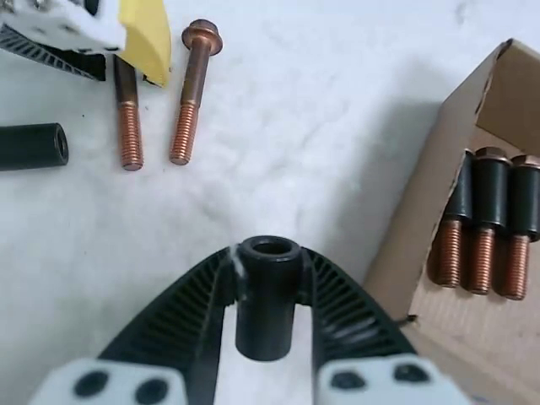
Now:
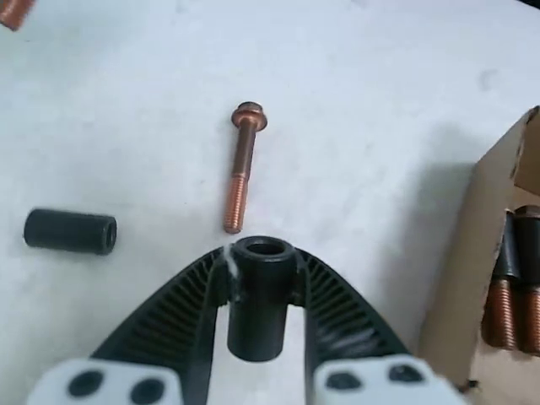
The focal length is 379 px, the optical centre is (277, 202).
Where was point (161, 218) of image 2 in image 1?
[101, 147]
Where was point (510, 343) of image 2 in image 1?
[454, 281]
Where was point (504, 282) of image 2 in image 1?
[456, 222]
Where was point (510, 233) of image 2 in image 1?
[467, 173]
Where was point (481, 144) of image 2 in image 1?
[449, 82]
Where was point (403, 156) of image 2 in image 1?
[369, 90]
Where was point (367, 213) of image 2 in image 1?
[326, 149]
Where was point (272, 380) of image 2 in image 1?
hidden
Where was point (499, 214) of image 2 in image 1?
[457, 154]
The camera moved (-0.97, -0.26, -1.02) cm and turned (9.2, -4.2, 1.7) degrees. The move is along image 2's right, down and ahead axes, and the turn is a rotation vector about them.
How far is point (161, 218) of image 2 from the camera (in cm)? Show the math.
Same point in image 1: (101, 147)
Lens distortion: small
With the camera's turn undone = (101, 147) rotated by (-9.2, 4.2, -1.7) degrees = (135, 214)
Disparity in x = 135 - 161 = -26 px
Pixels from centre = 135 - 277 = -142 px
Depth = (focal length * move right - pixels from centre * move ahead) / disparity = (379 * (-0.97) - (-142) * (-1.02)) / (-26) = (-367.63 - 144.84) / (-26) = -512.47 / (-26) = 19.7 cm
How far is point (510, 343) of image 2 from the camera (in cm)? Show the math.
Same point in image 1: (454, 281)
Lens distortion: small
With the camera's turn undone = (454, 281) rotated by (-9.2, 4.2, -1.7) degrees = (502, 346)
Disparity in x = 502 - 510 = -8 px, too small to triangulate
Estimated depth ≈ 17.7 cm
